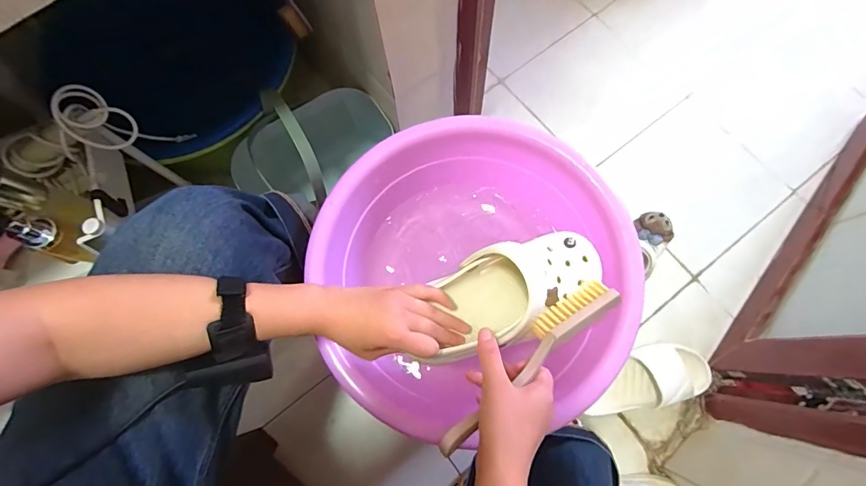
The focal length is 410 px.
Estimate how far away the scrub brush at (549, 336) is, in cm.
39.9
